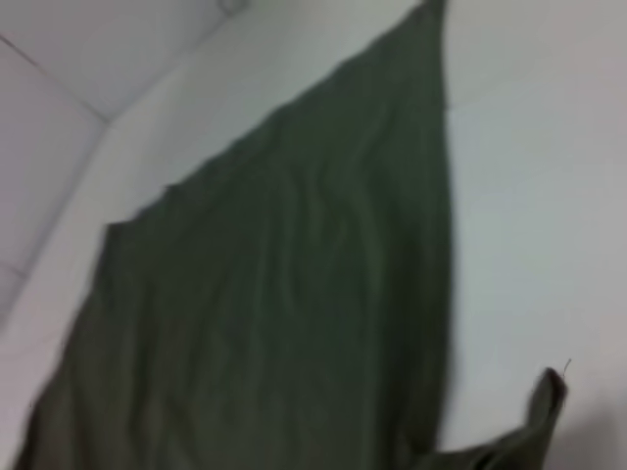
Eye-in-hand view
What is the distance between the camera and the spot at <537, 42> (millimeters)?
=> It's 395 millimeters away.
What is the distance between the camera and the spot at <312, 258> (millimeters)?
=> It's 424 millimeters away.
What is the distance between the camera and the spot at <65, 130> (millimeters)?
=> It's 1202 millimeters away.
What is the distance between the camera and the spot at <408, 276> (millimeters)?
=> It's 341 millimeters away.
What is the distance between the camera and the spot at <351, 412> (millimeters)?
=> It's 311 millimeters away.
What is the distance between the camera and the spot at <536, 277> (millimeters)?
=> It's 289 millimeters away.
